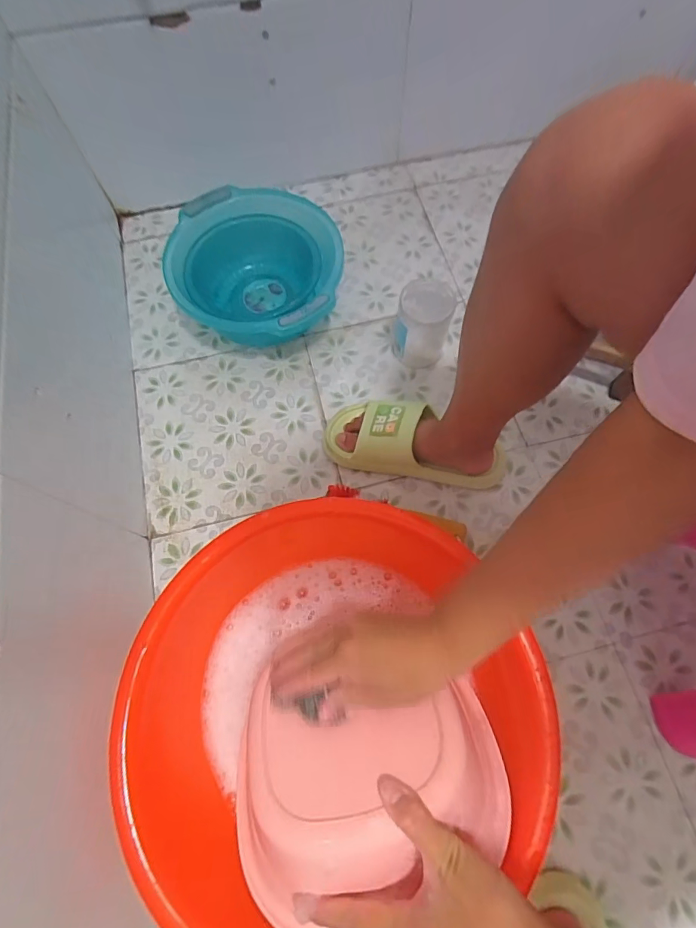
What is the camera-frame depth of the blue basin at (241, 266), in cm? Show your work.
Edges: (161, 265), (344, 265)
Physical size parallel to the image plane: about 31.5 cm
Size in pixels = 344 - 161 = 183 px
Focal length: about 440 px
Distance from the camera = focal length * physical size / size in pixels = 440 * 31.5 / 183 = 75.7 cm
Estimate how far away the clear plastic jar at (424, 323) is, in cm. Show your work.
Edges: (435, 279), (407, 366)
Physical size parallel to the image plane: about 15.0 cm
Size in pixels = sqrt((435 - 407)^2 + (366 - 279)^2) = 91 px
Distance from the camera = focal length * physical size / size in pixels = 440 * 15.0 / 91 = 72.5 cm
